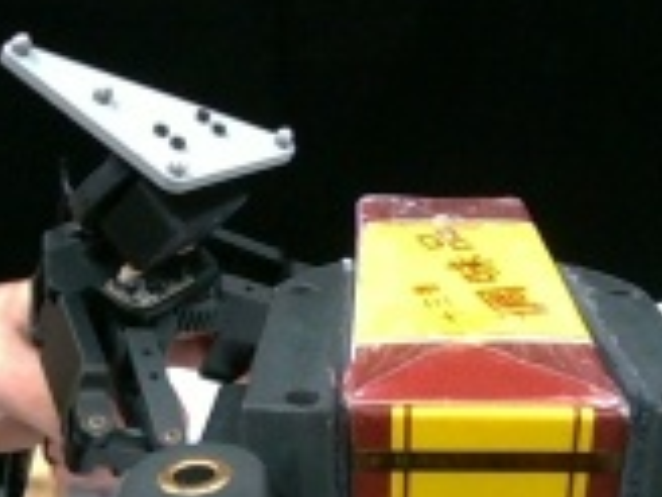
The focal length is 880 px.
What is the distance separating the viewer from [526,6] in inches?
45.10

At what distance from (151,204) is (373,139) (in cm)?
91.2

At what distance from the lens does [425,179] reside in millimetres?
1208

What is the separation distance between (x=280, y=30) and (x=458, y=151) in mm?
287

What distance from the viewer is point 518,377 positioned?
0.265ft

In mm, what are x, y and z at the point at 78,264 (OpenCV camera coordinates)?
(-84, 6, 299)

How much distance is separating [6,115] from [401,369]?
110.8cm

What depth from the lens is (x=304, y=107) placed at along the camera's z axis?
1148mm

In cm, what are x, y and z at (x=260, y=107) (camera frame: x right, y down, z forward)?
(-8.7, -17.8, 114.0)

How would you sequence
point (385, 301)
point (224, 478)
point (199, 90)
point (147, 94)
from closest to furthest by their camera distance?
point (224, 478), point (385, 301), point (147, 94), point (199, 90)

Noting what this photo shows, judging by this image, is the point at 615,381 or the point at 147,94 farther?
the point at 147,94

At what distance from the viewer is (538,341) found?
0.283ft

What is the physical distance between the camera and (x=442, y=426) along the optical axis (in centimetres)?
7.7

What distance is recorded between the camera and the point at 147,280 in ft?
1.00

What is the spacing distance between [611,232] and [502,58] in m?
0.32

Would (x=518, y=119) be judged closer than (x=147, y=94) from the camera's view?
No

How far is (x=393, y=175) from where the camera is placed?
1.20 metres

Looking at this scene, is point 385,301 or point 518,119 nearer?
point 385,301

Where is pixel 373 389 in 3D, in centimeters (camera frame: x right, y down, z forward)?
(0.4, 1.3, 8.0)

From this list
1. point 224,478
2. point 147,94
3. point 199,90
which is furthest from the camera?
point 199,90

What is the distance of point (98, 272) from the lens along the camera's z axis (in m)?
0.30

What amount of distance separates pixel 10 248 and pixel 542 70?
29.04 inches
